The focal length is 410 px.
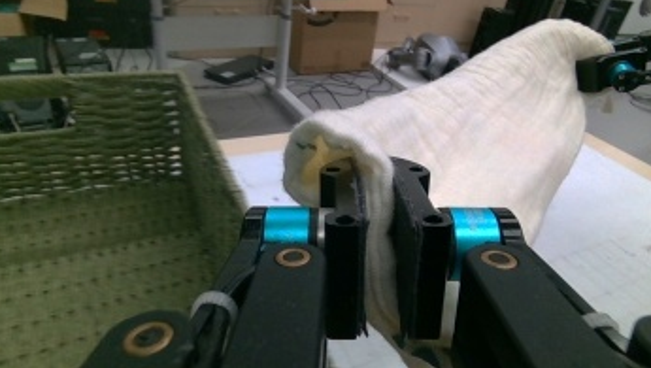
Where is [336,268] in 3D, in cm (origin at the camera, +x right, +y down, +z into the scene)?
(0.2, 1.7, 8.2)

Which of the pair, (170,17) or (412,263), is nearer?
(412,263)

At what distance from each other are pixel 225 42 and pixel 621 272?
1852mm

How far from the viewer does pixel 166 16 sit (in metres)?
1.763

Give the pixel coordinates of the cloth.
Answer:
(485, 125)

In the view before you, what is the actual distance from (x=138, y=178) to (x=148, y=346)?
0.387 m

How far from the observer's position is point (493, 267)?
6.8 cm

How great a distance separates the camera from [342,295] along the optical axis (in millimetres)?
83

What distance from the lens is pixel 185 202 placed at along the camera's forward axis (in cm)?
39.3

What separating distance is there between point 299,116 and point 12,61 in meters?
1.110

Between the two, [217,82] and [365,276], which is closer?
[365,276]

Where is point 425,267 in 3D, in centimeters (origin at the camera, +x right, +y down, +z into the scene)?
(1.9, 1.6, 7.9)

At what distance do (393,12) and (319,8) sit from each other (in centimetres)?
91.4

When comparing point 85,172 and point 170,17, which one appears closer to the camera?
point 85,172

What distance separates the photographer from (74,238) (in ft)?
1.118

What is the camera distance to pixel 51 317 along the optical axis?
0.921 feet

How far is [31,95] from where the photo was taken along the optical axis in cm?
32.5

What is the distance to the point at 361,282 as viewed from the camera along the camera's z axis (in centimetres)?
8.4
